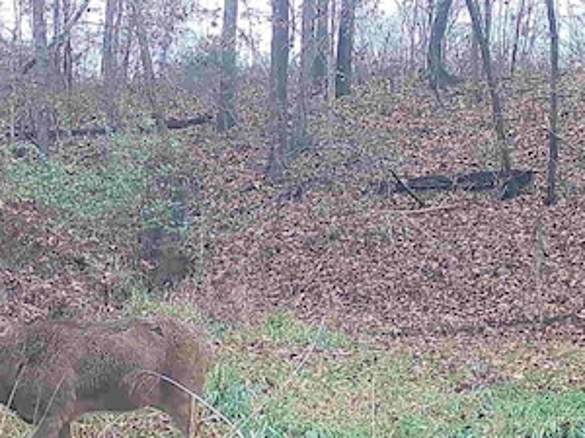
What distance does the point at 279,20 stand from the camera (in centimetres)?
2202

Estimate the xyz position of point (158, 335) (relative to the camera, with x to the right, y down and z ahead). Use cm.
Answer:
(-78, 69, 694)

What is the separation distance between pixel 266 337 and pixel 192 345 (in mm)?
5925

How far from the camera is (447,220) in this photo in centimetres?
1930

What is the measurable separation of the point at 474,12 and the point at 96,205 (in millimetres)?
8412

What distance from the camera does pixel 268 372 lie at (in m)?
10.0

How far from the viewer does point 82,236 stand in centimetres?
1522

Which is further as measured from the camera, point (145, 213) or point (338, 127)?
point (338, 127)

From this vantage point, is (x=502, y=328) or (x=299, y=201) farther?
(x=299, y=201)

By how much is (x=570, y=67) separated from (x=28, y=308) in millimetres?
19533

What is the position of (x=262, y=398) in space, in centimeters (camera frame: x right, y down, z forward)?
(-21, 126, 825)

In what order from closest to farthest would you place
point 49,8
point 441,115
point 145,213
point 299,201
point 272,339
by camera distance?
point 272,339
point 145,213
point 299,201
point 441,115
point 49,8

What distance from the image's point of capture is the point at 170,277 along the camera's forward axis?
16220 millimetres

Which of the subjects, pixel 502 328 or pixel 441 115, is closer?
pixel 502 328

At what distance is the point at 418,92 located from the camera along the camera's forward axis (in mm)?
26493

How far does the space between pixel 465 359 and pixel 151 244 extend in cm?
578

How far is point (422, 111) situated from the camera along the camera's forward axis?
25.0 metres

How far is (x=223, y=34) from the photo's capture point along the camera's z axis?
25450 millimetres

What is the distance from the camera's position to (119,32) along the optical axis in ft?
95.8

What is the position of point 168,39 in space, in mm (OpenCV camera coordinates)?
(-2879, -4193, 28174)

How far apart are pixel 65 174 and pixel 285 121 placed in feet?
21.1

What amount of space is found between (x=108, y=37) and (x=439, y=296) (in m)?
14.1

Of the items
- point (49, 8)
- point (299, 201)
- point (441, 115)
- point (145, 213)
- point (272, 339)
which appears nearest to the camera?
point (272, 339)
